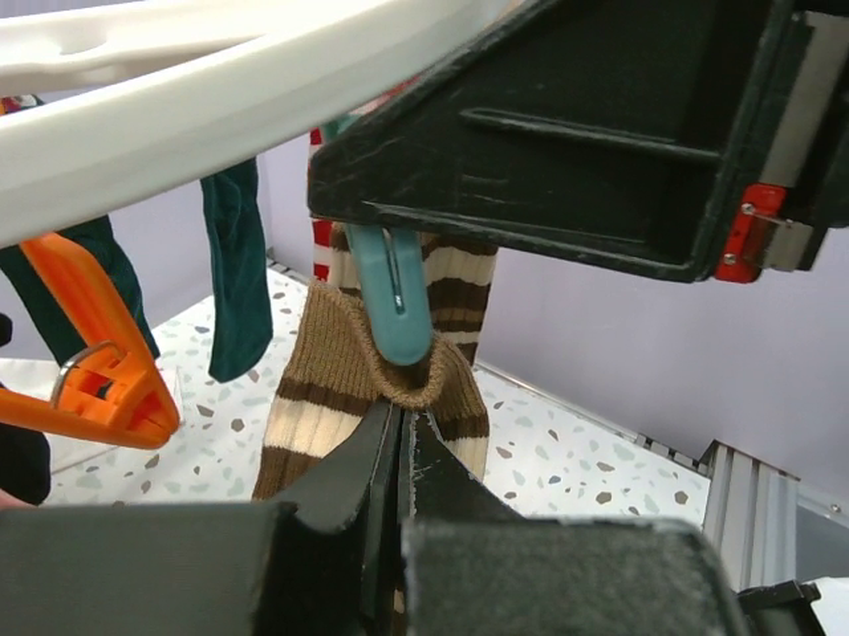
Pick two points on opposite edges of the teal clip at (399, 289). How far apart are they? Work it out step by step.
Physical size ≈ 1.5 cm
Opposite edges: (362, 298), (425, 283)
Size in the image = √((425 - 362)² + (298 - 283)²) = 65 px
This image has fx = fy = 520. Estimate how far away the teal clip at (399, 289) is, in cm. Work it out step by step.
Depth = focal length × physical size / size in the image = 520 × 1.5 / 65 = 12.0 cm
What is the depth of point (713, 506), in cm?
56.8
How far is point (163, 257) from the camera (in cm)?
70.2
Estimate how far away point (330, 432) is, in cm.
13.9
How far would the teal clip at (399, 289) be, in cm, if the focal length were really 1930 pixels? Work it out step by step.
Depth = focal length × physical size / size in the image = 1930 × 1.5 / 65 = 44.5 cm
